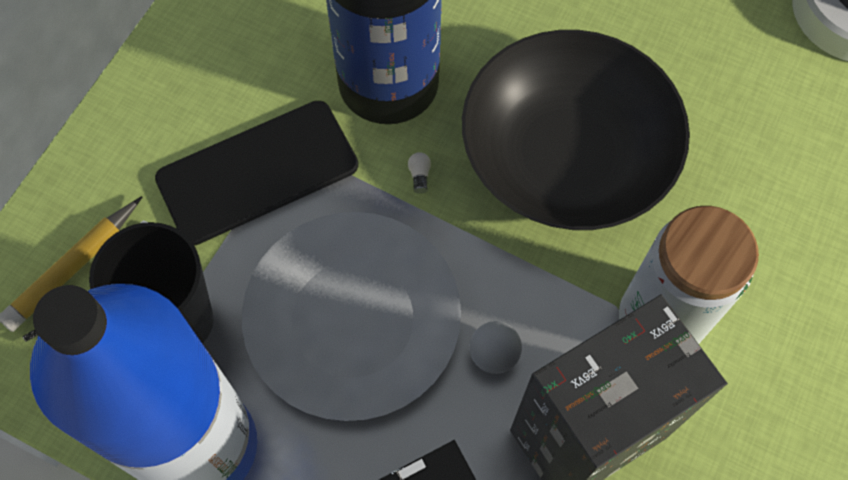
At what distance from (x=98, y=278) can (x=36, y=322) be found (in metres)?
0.238

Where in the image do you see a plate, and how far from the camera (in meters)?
(351,316), 0.799 meters

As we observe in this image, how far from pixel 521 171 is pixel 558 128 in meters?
0.053

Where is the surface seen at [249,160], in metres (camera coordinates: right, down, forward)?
(-0.145, -0.066, 0.846)

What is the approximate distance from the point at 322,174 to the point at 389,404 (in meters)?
0.204

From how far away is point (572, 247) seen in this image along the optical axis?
827 millimetres

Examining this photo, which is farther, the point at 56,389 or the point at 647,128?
the point at 647,128

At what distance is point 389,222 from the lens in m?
0.813

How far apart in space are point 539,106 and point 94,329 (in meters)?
0.493

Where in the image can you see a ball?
(495,347)

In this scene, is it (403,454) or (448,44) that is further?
(448,44)

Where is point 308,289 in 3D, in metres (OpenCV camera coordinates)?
(-0.092, 0.039, 0.808)

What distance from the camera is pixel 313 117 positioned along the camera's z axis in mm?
862

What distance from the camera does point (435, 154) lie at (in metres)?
0.859

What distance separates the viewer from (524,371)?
78.7 cm

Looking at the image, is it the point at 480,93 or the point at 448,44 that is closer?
the point at 480,93

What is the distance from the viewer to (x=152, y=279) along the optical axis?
2.553 ft

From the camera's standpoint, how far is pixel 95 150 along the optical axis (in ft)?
2.818

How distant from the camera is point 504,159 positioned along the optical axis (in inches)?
33.35
